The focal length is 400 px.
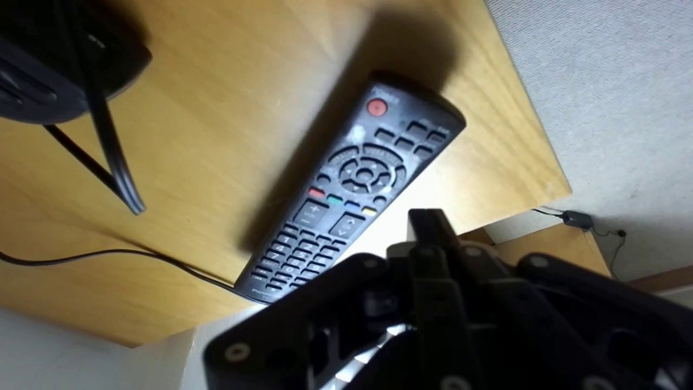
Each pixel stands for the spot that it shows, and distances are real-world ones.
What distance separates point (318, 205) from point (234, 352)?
128 mm

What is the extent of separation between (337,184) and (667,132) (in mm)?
1310

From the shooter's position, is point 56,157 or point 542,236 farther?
point 542,236

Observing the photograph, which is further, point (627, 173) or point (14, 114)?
point (627, 173)

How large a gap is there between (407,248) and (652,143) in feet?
4.409

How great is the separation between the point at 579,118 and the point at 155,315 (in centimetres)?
113.8

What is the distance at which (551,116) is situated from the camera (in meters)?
1.098

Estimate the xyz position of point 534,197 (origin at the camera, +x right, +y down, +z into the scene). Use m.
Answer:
(0.112, 0.001, 0.242)

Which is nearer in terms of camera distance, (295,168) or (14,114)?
(14,114)

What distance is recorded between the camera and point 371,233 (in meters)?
0.272

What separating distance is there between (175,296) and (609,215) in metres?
1.522

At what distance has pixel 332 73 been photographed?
7.12 inches

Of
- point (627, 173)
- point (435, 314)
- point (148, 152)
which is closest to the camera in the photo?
point (435, 314)

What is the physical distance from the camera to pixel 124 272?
0.322m

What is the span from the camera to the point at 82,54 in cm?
10.8

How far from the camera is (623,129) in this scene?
112.3cm

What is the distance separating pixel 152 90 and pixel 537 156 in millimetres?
201

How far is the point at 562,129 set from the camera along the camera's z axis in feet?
3.708

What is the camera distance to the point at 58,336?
1.353 feet

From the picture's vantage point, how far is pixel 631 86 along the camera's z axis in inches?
40.10

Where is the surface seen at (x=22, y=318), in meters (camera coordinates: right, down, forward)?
(-0.324, 0.121, 0.394)

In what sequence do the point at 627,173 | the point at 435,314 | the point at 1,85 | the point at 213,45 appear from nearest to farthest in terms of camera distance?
the point at 435,314 → the point at 1,85 → the point at 213,45 → the point at 627,173

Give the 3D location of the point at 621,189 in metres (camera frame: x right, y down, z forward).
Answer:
(0.899, -0.022, 1.313)
